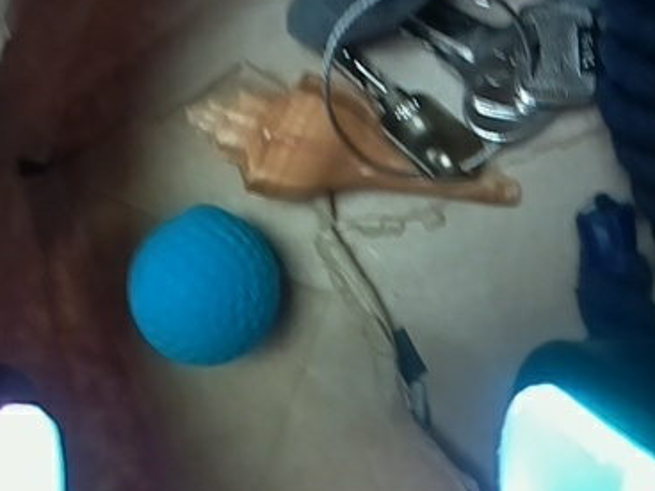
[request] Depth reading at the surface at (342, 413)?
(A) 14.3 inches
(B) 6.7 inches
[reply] B
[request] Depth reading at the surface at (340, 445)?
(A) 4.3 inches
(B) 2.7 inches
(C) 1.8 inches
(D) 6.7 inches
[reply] D
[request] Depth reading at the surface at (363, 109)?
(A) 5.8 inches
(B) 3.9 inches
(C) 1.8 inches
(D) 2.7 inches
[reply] A
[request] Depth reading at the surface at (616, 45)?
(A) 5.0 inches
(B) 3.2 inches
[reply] A
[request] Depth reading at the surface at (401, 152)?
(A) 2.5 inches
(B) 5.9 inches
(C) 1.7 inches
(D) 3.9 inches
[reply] B
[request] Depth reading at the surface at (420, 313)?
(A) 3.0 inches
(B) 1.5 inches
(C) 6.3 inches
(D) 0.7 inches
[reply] C
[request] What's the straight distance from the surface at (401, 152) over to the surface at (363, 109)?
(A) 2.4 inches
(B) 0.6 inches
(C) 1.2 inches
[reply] B
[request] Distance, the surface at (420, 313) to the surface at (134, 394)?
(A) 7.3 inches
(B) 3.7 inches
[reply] B
